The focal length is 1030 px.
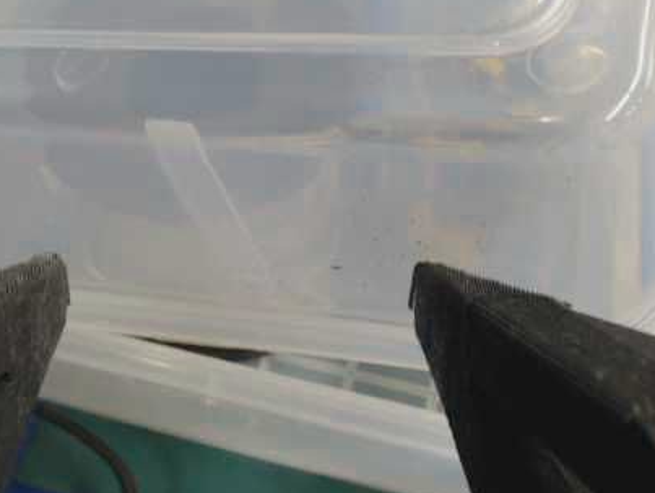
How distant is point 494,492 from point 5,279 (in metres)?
0.07

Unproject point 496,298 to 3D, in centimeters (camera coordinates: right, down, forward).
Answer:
(2.2, 0.7, 13.6)

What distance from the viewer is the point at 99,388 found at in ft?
0.88

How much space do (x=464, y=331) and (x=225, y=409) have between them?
0.407ft

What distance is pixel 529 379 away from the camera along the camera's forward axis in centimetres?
11.8

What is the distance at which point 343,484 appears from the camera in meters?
0.30

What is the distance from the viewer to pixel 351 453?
27.2cm

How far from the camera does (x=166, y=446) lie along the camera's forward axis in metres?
0.31

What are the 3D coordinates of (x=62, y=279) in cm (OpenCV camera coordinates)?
(-4.1, 0.5, 15.8)

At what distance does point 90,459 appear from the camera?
0.999 ft

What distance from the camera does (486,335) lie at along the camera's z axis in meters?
0.13

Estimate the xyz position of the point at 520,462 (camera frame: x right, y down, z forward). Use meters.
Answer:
(0.025, 0.028, 0.135)

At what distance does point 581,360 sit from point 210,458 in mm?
213

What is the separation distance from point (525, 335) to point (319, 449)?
0.17 metres

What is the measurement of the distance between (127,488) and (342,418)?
0.272 feet

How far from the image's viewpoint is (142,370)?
0.24m

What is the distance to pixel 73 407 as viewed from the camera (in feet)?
1.01

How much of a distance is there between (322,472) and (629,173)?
12.0 centimetres
